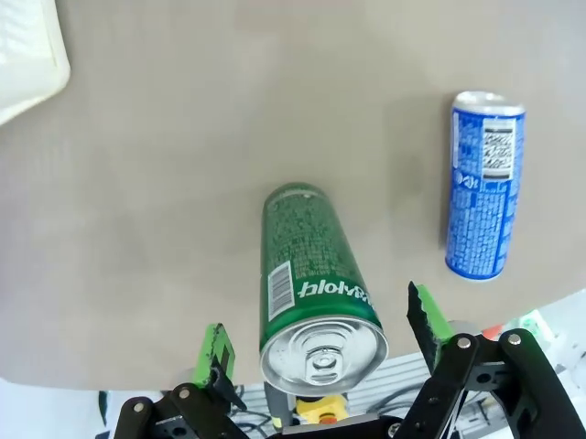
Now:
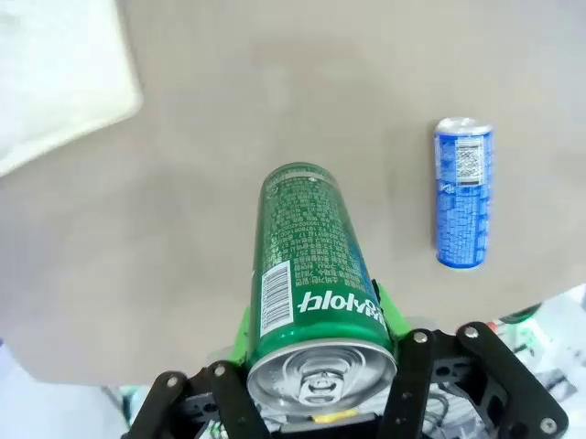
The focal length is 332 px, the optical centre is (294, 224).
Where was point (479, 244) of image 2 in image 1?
[501, 252]
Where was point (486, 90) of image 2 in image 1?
[516, 57]
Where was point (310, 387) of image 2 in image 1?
moved
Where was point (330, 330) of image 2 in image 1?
moved
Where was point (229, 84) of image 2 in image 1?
[177, 45]
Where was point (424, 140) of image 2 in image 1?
[438, 116]
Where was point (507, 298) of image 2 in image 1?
[519, 300]
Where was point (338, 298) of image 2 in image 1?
on the gripper
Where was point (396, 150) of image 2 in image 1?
[401, 129]
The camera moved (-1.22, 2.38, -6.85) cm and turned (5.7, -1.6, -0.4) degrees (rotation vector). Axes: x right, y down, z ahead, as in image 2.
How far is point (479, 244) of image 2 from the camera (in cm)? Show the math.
In image 1: (501, 252)
Lens distortion: too large to triangulate
Depth: about 27.4 cm
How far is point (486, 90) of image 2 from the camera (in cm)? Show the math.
In image 1: (516, 57)
Lens distortion: too large to triangulate
Depth: about 25.8 cm
